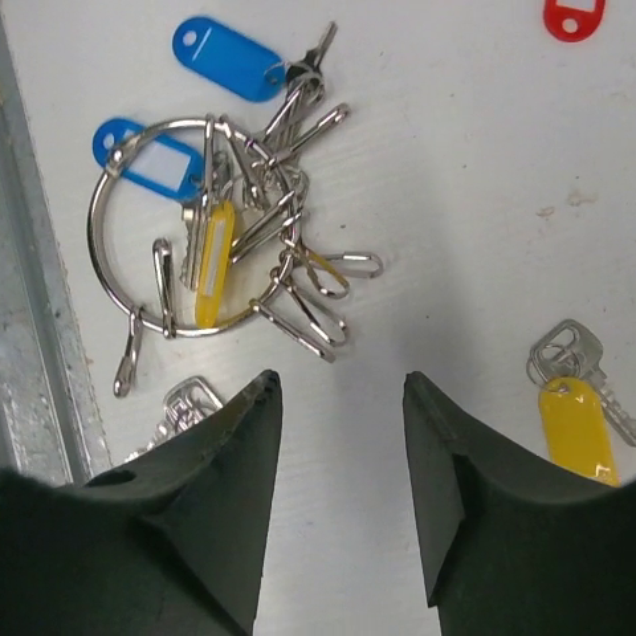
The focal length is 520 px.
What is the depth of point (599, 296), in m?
0.193
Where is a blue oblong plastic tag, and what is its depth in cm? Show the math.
Position in the image: (211, 49)
Opposite edges: (176, 30), (280, 86)
Apparent span = √((280 - 176)² + (86 - 30)²) = 118 px
True span ≈ 4.8 cm
Depth = focal length × true span / apparent span = 520 × 4.8 / 118 = 21.2 cm
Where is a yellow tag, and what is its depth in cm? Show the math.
Position in the image: (571, 407)
Opposite edges: (548, 441), (605, 428)
Apparent span = √((605 - 548)² + (441 - 428)²) = 58 px
True span ≈ 2.0 cm
Depth = focal length × true span / apparent span = 520 × 2.0 / 58 = 17.9 cm
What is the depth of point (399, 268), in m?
0.198
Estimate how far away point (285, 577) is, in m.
0.197
